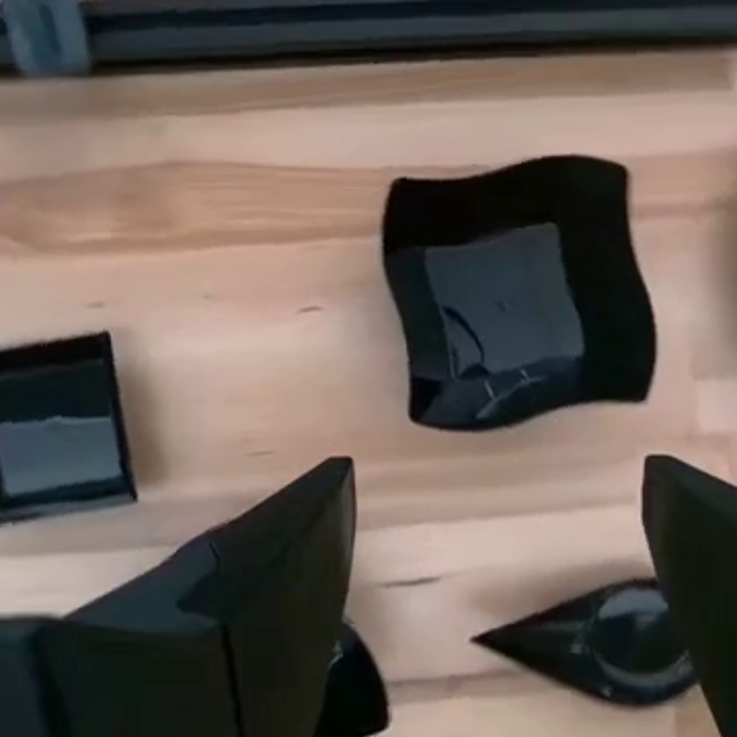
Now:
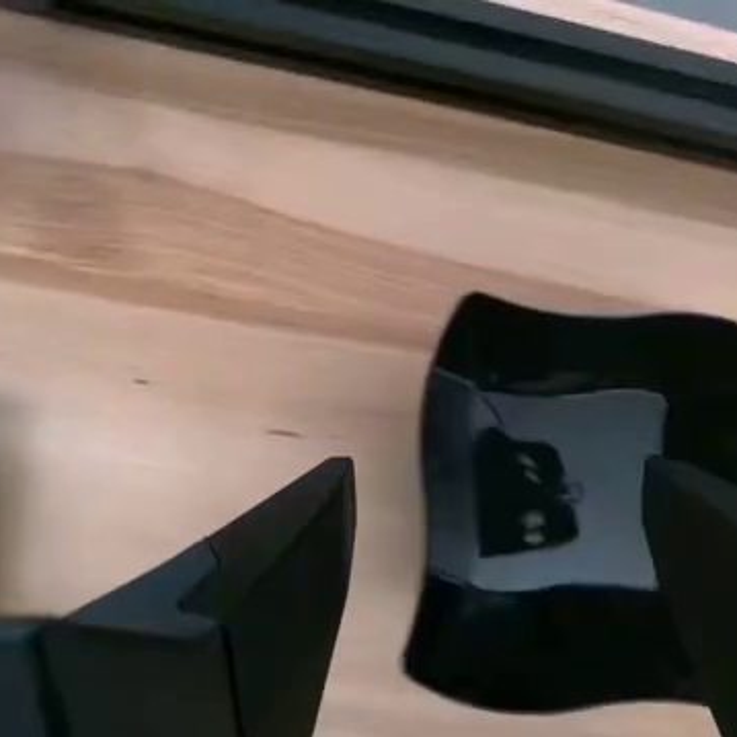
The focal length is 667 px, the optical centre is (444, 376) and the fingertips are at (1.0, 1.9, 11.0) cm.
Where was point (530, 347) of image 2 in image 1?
[445, 209]
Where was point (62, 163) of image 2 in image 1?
[119, 170]
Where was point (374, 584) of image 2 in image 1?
[385, 393]
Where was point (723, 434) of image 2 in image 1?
[595, 234]
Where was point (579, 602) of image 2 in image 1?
[520, 371]
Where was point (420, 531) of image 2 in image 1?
[405, 354]
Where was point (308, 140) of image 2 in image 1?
[272, 112]
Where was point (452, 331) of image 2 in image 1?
[389, 210]
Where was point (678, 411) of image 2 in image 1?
[563, 228]
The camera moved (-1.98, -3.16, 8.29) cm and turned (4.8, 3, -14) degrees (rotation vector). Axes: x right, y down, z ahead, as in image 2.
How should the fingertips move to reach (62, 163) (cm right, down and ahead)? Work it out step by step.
Match in image 1: (119, 170)
Lens distortion: small
Corrected for the turn = (119, 170) rotated by (-4.8, -3, 14) degrees = (138, 149)
Disparity in x = 138 - 62 = 76 px
Pixels from centre = 138 - 444 = -306 px
Depth = (focal length × move right - pixels from centre × move ahead) / disparity = (667 × (-1.98) - (-306) × 8.29) / 76 = (-1320.66 - (-2536.74)) / 76 = 1216.08 / 76 = 16.0 cm
Right of the camera = (x - centre x) × depth / focal length = (62 - 444) × 16.0 / 667 = -9.2 cm
Down from the camera = (y - centre y) × depth / focal length = (163 - 376) × 16.0 / 667 = -5.1 cm
Offset = (right, down, depth) - fingertips = (-9.2, -5.1, 16.0) - (1.0, 1.9, 11.0) = (-10.2, -7.0, 5.0) cm
Between the fingers? no
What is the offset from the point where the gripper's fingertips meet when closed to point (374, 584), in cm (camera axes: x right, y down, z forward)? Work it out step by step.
Match in image 1: (385, 393)
Lens distortion: small
Corrected for the turn = (385, 393) rotated by (-4.8, -3, 14) degrees = (340, 430)
Disparity in y = 430 - 584 = -154 px
Pixels from centre = 430 - 376 = 54 px
Depth = (focal length × move down - pixels from centre × move ahead) / disparity = (667 × (-3.16) - 54 × 8.29) / (-154) = (-2107.72 - 447.66) / (-154) = -2555.38 / (-154) = 16.6 cm
Right of the camera = (x - centre x) × depth / focal length = (374 - 444) × 16.6 / 667 = -1.7 cm
Down from the camera = (y - centre y) × depth / focal length = (584 - 376) × 16.6 / 667 = 5.2 cm
Offset = (right, down, depth) - fingertips = (-1.7, 5.2, 16.6) - (1.0, 1.9, 11.0) = (-2.7, 3.3, 5.6) cm
Between the fingers? no
